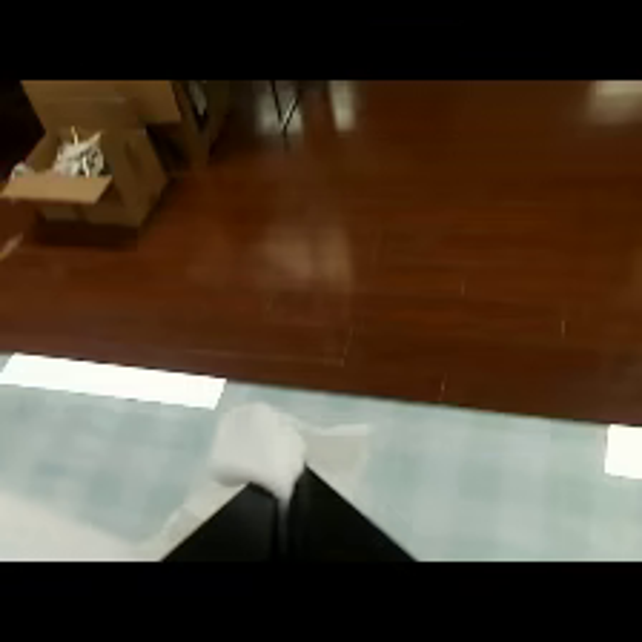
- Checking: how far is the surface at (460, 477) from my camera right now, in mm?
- About 629 millimetres.
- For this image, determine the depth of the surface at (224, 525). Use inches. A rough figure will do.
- About 6 inches.
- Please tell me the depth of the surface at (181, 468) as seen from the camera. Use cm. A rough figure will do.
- About 71 centimetres.
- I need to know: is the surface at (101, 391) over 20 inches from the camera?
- Yes.
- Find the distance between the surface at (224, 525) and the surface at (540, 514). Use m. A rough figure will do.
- About 0.52 metres.
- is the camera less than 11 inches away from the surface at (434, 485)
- No.
